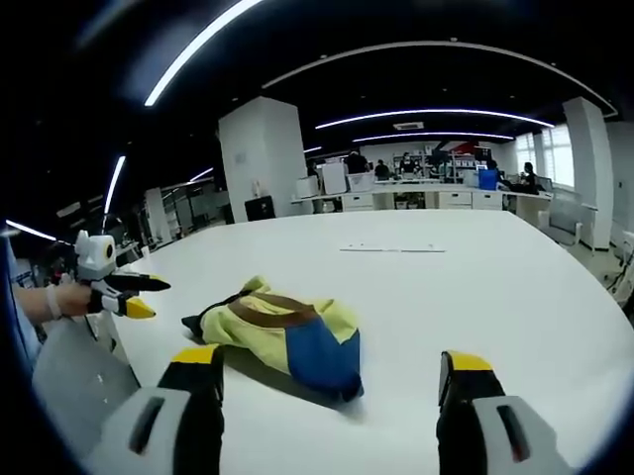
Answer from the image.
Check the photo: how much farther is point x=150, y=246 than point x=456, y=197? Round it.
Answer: The gap is 185 cm.
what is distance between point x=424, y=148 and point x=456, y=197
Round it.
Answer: roughly 436 cm
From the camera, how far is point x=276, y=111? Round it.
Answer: I'd estimate 266 cm.
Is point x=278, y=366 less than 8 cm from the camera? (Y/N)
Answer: N
